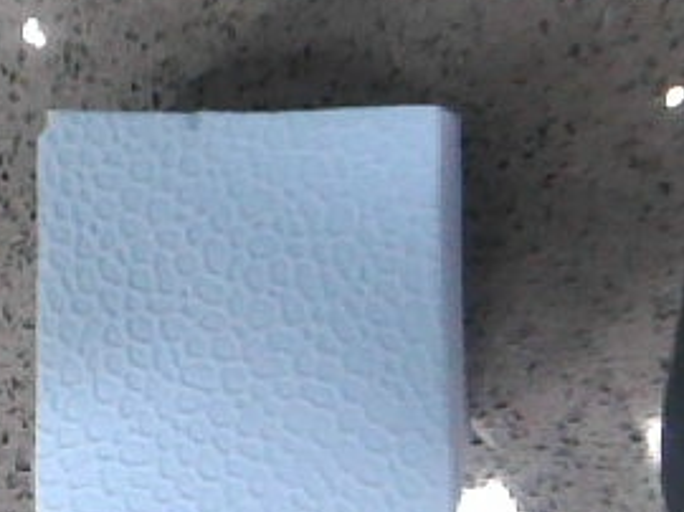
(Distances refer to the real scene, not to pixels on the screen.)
The estimated distance from the point at (627, 411) to the point at (662, 449) is 5 inches.
From the point at (1, 485) to the point at (57, 361) it is 3 inches.
From the camera's viewpoint, the farther of the point at (57, 361) and the point at (647, 6) is the point at (647, 6).
The photo places the point at (627, 411) at a depth of 9 inches.
The point at (1, 485) has a depth from the camera of 10 inches.
